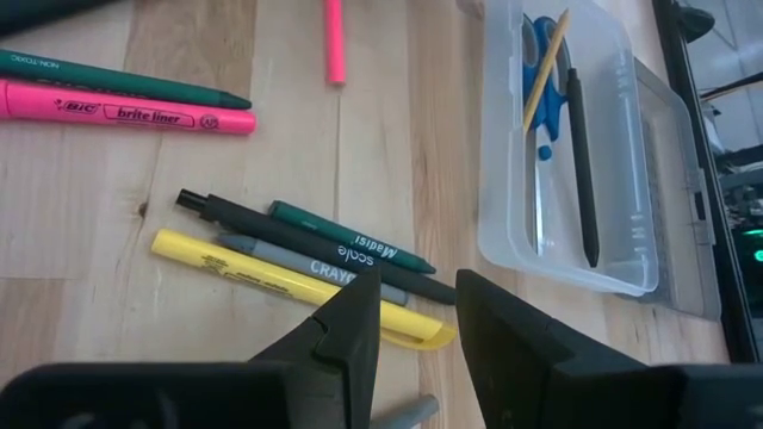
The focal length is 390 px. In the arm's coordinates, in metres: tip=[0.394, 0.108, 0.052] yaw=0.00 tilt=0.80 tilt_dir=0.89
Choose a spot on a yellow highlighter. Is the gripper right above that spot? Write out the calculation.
Yellow highlighter: at (274, 283)
Spot straight below the gripper: (320, 292)
Gap right in the picture ~ -0.023 m
Gap up in the picture ~ 0.003 m
Picture right, in the arm's axes = (cos(yaw), sin(yaw)) = (cos(0.00), sin(0.00)) = (1.000, 0.000)
Picture up, in the arm's axes = (-sin(yaw), cos(yaw)) = (0.000, 1.000)
Move = gap right * picture right + gap up * picture up = -0.023 * (1.000, 0.000) + 0.003 * (0.000, 1.000) = (-0.023, 0.003) m
Target = tip + move = (0.394, 0.108) + (-0.023, 0.003) = (0.371, 0.111) m
Length of the move = sqrt((-0.023)**2 + 0.003**2) = 0.023 m
Lined up (within 0.02 m)? 0.023 >= 0.02, so no
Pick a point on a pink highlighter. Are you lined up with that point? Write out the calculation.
Pink highlighter: at (125, 113)
Spot straight below the gripper: (320, 292)
Gap right in the picture ~ -0.079 m
Gap up in the picture ~ 0.058 m
Picture right, in the arm's axes = (cos(yaw), sin(yaw)) = (cos(0.00), sin(0.00)) = (1.000, 0.000)
Picture up, in the arm's axes = (-sin(yaw), cos(yaw)) = (0.000, 1.000)
Move = gap right * picture right + gap up * picture up = -0.079 * (1.000, 0.000) + 0.058 * (0.000, 1.000) = (-0.079, 0.058) m
Target = tip + move = (0.394, 0.108) + (-0.079, 0.058) = (0.315, 0.166) m
Length of the move = sqrt((-0.079)**2 + 0.058**2) = 0.098 m
Lined up (within 0.02 m)? 0.098 >= 0.02, so no
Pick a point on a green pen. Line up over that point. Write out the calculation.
Green pen: at (119, 81)
Spot straight below the gripper: (320, 292)
Gap right in the picture ~ -0.082 m
Gap up in the picture ~ 0.070 m
Picture right, in the arm's axes = (cos(yaw), sin(yaw)) = (cos(0.00), sin(0.00)) = (1.000, 0.000)
Picture up, in the arm's axes = (-sin(yaw), cos(yaw)) = (0.000, 1.000)
Move = gap right * picture right + gap up * picture up = -0.082 * (1.000, 0.000) + 0.070 * (0.000, 1.000) = (-0.082, 0.070) m
Target = tip + move = (0.394, 0.108) + (-0.082, 0.070) = (0.312, 0.178) m
Length of the move = sqrt((-0.082)**2 + 0.070**2) = 0.108 m
Already lined up (within 0.02 m)? 0.108 >= 0.02, so no
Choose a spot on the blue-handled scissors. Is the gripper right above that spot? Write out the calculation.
Blue-handled scissors: at (549, 91)
Spot straight below the gripper: (320, 292)
Gap right in the picture ~ 0.162 m
Gap up in the picture ~ 0.144 m
Picture right, in the arm's axes = (cos(yaw), sin(yaw)) = (cos(0.00), sin(0.00)) = (1.000, 0.000)
Picture up, in the arm's axes = (-sin(yaw), cos(yaw)) = (0.000, 1.000)
Move = gap right * picture right + gap up * picture up = 0.162 * (1.000, 0.000) + 0.144 * (0.000, 1.000) = (0.162, 0.144) m
Target = tip + move = (0.394, 0.108) + (0.162, 0.144) = (0.556, 0.252) m
Length of the move = sqrt(0.162**2 + 0.144**2) = 0.217 m
Lined up (within 0.02 m)? 0.217 >= 0.02, so no
